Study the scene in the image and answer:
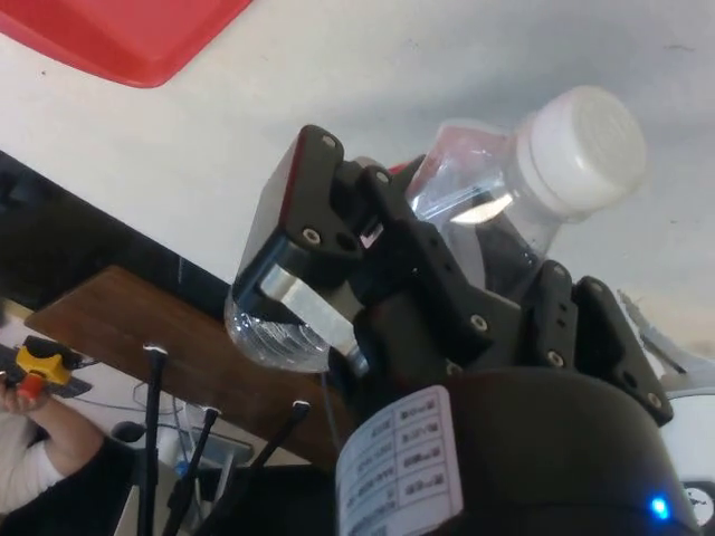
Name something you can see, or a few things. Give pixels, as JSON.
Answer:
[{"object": "white cap", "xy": [582, 147]}]

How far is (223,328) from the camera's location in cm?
98.4

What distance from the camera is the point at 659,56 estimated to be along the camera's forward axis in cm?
38.3

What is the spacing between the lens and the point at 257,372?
109.9 centimetres

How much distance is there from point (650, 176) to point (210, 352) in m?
0.768

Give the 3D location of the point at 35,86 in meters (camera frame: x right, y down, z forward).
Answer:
(-0.257, -0.153, 0.542)

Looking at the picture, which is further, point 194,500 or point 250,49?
point 194,500

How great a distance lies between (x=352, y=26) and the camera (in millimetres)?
417

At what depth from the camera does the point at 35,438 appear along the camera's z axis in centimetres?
183.5

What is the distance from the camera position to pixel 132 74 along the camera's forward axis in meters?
0.481

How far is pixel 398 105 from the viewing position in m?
0.463

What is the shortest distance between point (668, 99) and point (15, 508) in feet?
6.315

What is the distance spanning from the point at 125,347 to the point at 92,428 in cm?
72.1

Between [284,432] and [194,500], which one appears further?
[194,500]

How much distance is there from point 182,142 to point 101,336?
0.668 metres

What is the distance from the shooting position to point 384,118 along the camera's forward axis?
0.478 metres

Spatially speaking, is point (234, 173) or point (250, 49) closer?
point (250, 49)

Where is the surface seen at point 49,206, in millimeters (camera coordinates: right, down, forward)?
(-425, -102, 939)
